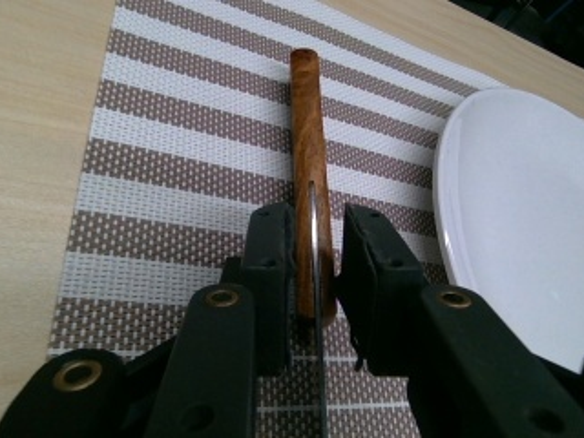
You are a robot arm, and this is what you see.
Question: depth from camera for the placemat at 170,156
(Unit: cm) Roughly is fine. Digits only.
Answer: 12

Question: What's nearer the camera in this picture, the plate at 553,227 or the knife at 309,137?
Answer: knife

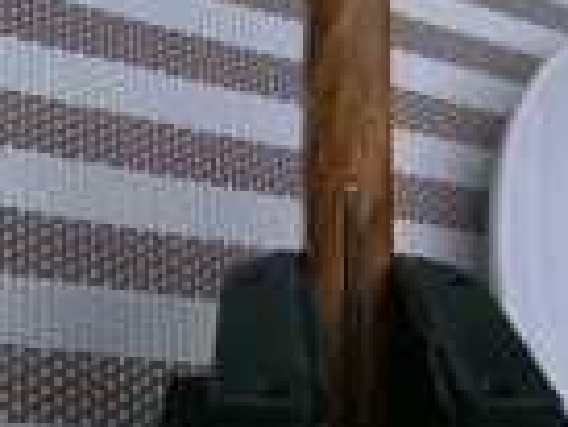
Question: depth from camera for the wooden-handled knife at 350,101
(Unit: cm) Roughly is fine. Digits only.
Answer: 10

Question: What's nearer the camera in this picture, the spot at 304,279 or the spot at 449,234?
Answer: spot at 304,279

